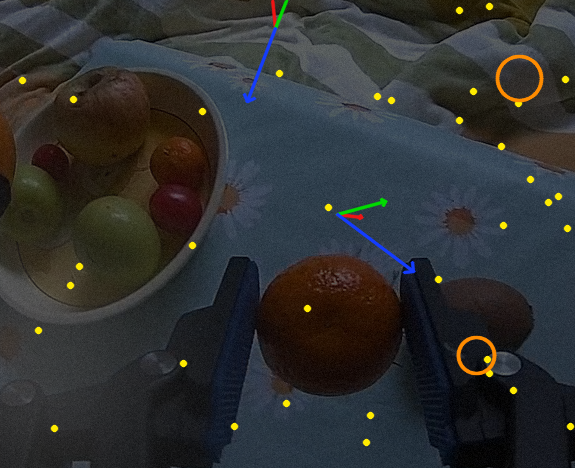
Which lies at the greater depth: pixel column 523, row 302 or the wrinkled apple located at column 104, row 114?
wrinkled apple located at column 104, row 114
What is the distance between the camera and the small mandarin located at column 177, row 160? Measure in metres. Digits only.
0.294
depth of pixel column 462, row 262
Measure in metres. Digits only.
0.271
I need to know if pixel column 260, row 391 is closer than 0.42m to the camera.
Yes.
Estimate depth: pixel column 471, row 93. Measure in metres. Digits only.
0.457
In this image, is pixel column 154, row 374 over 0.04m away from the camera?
Yes.
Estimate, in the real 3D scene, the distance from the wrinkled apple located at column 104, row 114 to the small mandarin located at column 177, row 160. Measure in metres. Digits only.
0.058
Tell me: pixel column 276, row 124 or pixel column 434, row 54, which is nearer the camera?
pixel column 276, row 124
